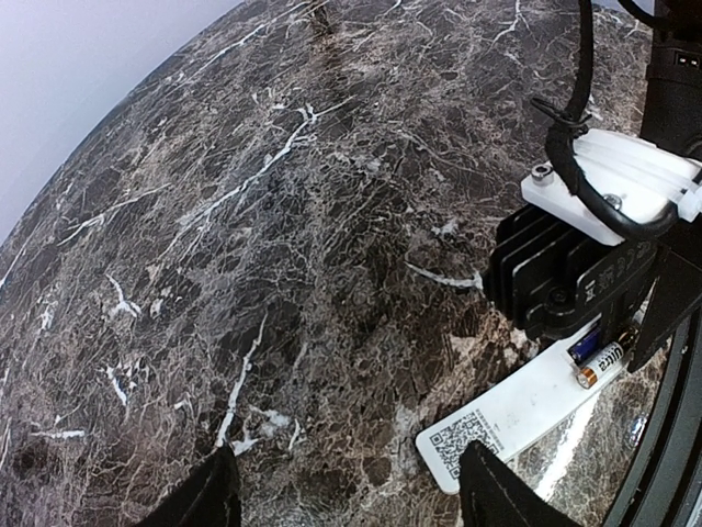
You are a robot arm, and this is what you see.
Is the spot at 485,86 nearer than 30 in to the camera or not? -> yes
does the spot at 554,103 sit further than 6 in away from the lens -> yes
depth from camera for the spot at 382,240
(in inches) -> I'd estimate 9.8 in.
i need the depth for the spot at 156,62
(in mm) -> 523 mm.
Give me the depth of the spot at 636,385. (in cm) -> The depth is 16.3 cm.
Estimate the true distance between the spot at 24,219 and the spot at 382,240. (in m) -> Best guess: 0.514 m.
